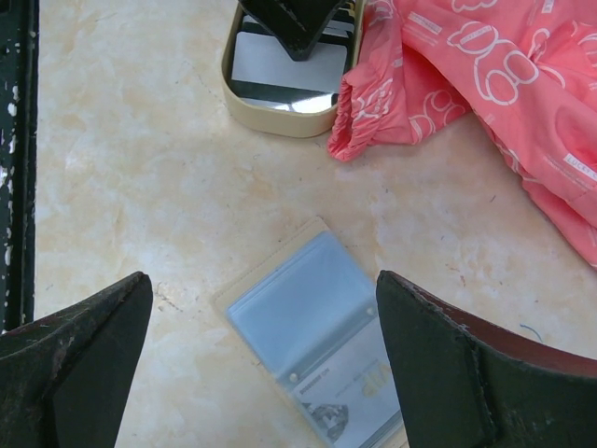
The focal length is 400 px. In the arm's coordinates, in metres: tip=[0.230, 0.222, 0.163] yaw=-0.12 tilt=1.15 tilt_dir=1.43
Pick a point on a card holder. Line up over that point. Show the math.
Card holder: pixel (298, 307)
Where the gripper would land: (259, 312)
Offset right in the image ≈ 0.028 m
Offset up in the image ≈ 0.003 m
Image right, in the arm's axes = (cos(yaw), sin(yaw)) = (cos(-0.12), sin(-0.12)) = (0.993, -0.120)
Image up, in the arm's axes = (-sin(yaw), cos(yaw)) = (0.120, 0.993)
Move = offset right × image right + offset up × image up = 0.028 × (0.993, -0.120) + 0.003 × (0.120, 0.993) = (0.028, 0.000) m
Goal = tip + move = (0.230, 0.222) + (0.028, 0.000) = (0.258, 0.222) m
Length of the move = √(0.028² + 0.000²) = 0.028 m
Lined up before moving (within 0.02 m)? 0.028 ≥ 0.02, so no
